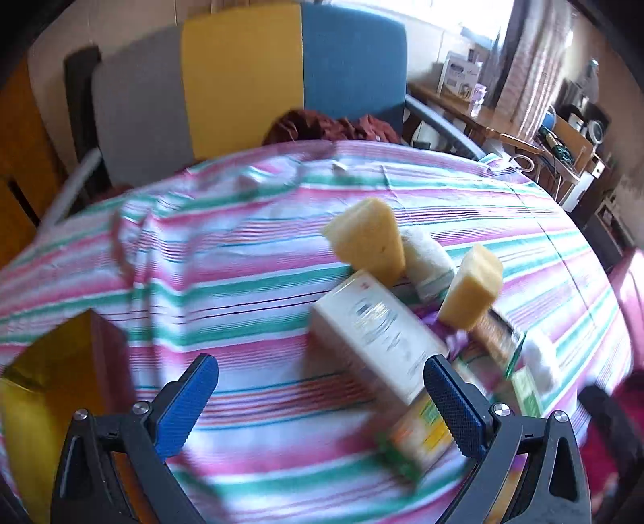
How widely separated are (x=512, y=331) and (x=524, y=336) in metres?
0.027

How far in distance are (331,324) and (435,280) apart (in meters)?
0.113

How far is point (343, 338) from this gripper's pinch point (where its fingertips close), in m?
0.037

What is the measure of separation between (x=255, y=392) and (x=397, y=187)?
0.325 m

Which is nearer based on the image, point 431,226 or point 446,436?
point 446,436

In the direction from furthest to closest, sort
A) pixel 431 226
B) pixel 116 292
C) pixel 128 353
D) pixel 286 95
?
1. pixel 286 95
2. pixel 431 226
3. pixel 116 292
4. pixel 128 353

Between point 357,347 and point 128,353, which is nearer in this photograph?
point 357,347

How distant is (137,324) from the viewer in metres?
0.197

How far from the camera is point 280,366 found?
19.5 centimetres

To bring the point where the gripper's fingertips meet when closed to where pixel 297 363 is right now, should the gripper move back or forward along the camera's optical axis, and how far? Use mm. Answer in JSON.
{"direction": "forward", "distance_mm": 67}

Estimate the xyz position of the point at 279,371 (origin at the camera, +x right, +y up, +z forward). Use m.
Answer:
(-0.034, -0.073, 0.192)

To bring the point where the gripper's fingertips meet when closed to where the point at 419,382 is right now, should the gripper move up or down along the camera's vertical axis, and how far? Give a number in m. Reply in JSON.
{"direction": "down", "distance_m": 0.032}

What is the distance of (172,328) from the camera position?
0.660 ft

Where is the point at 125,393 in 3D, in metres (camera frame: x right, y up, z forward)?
(-0.185, -0.105, 0.162)

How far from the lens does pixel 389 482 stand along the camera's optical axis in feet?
0.469

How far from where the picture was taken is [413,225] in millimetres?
299

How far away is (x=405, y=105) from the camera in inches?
27.27

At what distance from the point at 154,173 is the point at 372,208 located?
0.860 metres

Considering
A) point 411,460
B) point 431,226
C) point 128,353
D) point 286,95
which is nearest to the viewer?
point 411,460

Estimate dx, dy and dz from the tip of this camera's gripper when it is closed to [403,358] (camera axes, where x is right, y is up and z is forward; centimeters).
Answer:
(5.6, -1.7, 2.5)

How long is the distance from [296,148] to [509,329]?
38.8 centimetres

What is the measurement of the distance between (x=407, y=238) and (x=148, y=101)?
0.868 meters

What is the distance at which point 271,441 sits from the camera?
0.159 m

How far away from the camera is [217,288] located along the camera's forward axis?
229 millimetres

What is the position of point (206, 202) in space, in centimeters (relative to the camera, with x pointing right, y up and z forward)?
(-15.1, 10.6, 29.2)

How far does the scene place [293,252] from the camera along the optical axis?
259 millimetres

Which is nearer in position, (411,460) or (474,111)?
(411,460)
